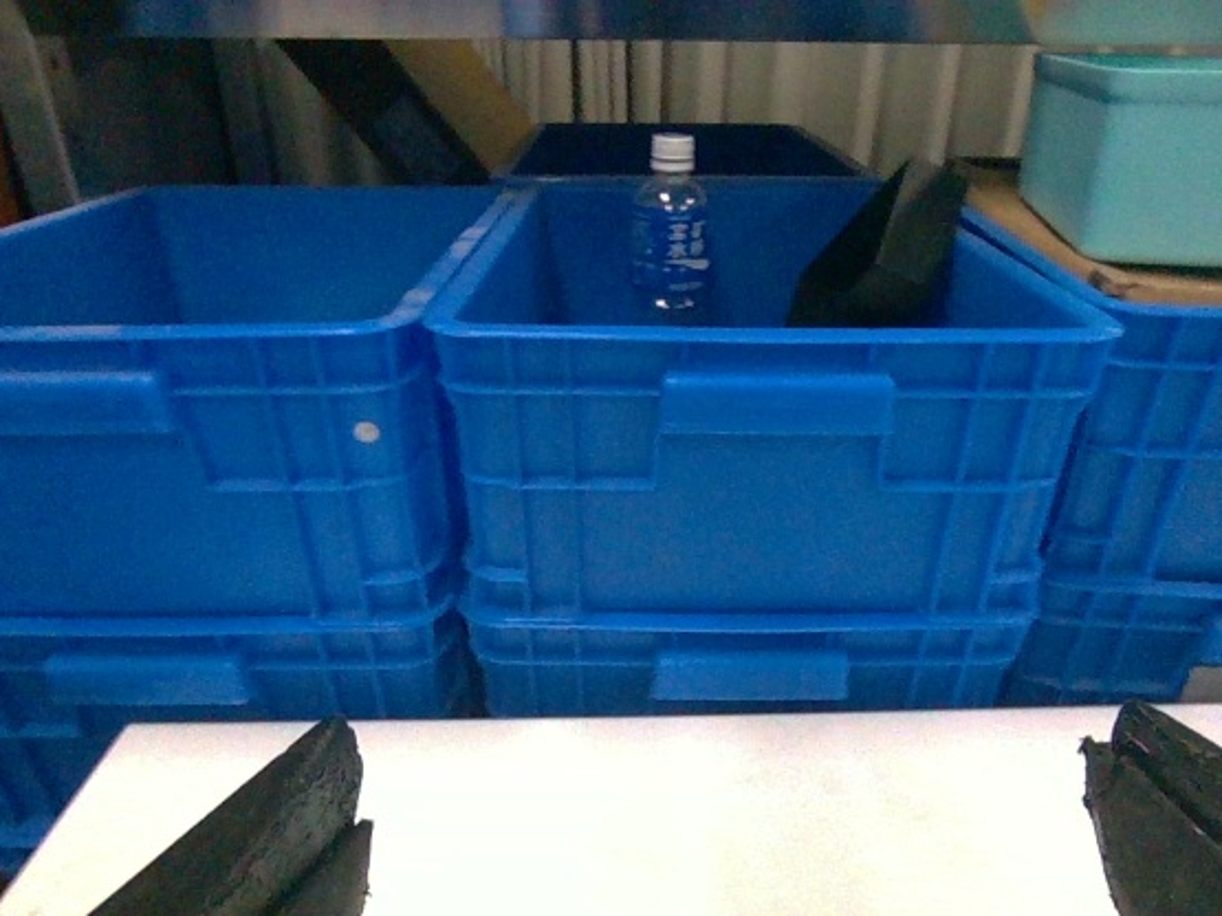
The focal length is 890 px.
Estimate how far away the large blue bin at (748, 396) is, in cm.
41.4
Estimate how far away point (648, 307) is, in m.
0.724
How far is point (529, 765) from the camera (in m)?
0.450
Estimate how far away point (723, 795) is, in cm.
43.6
